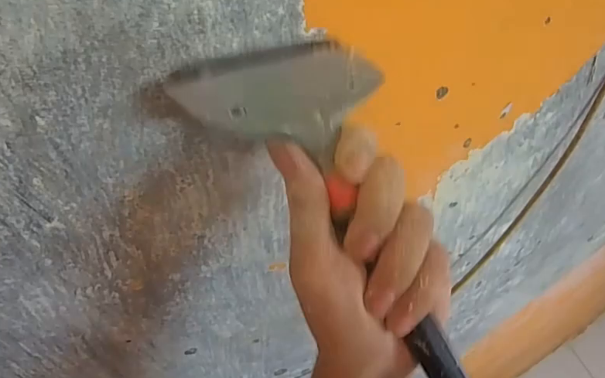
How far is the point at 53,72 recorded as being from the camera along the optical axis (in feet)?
0.611

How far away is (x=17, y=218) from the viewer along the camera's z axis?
0.230m

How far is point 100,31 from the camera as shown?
0.184 metres

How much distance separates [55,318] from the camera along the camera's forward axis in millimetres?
300

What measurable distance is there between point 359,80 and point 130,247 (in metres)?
0.174

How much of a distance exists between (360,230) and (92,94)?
0.138m

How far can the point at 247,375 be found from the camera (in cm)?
50.8

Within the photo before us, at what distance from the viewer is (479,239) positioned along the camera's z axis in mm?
514

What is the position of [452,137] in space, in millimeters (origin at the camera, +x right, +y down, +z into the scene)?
(114, -38, 349)

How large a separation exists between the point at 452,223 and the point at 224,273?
231 millimetres

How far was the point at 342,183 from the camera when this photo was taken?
0.217 m

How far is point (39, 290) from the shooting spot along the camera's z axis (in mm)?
275

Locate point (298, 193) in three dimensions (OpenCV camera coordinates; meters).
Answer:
(-0.002, 0.002, 0.211)

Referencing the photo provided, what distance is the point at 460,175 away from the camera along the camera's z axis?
397mm

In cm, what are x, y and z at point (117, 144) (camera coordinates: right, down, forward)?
(-9.5, -2.2, 23.1)
